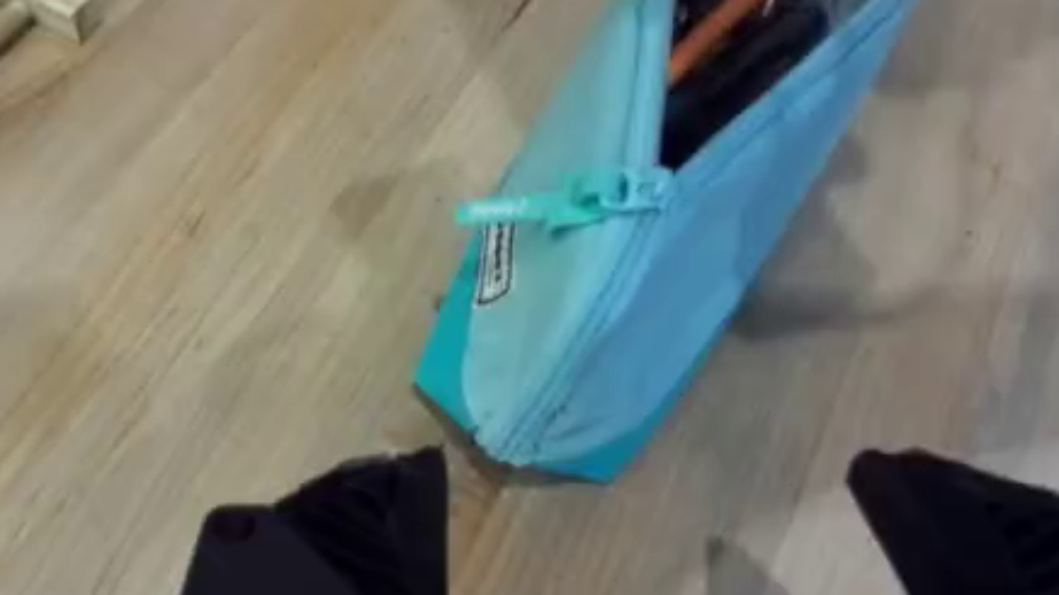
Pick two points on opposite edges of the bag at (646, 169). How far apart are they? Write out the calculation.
Actual size ≈ 8.7 cm
Edges: (548, 108), (771, 246)
Apparent size = √((771 − 548)² + (246 − 108)²) = 262 px
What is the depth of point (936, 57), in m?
0.391
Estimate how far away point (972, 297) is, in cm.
34.1
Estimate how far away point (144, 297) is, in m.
0.313
